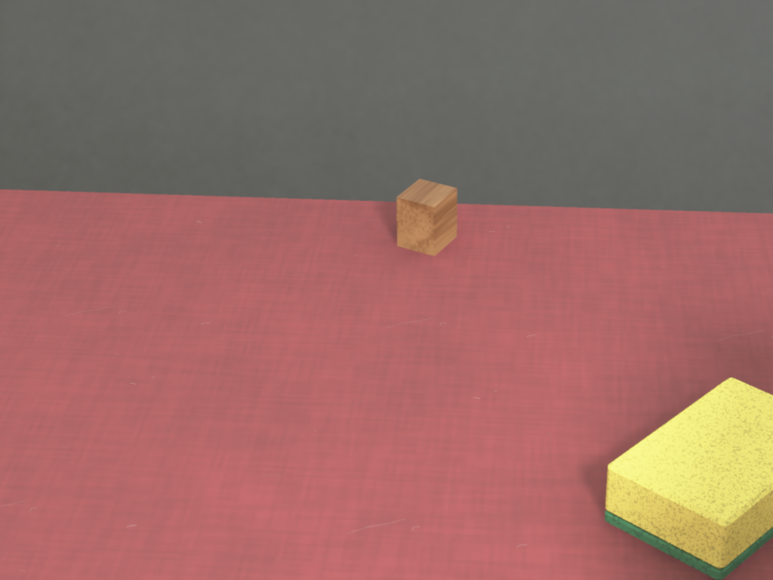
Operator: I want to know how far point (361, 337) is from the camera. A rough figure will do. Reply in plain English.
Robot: It's roughly 96 centimeters from the lens.
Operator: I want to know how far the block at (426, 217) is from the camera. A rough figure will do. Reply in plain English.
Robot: It's roughly 103 centimeters from the lens.
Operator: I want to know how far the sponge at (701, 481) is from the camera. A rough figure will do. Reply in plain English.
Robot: It's roughly 78 centimeters from the lens.
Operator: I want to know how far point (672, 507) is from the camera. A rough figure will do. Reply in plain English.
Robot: It's roughly 77 centimeters from the lens.
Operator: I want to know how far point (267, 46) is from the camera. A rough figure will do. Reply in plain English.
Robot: It's roughly 133 centimeters from the lens.
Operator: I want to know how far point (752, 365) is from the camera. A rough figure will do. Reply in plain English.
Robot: It's roughly 93 centimeters from the lens.
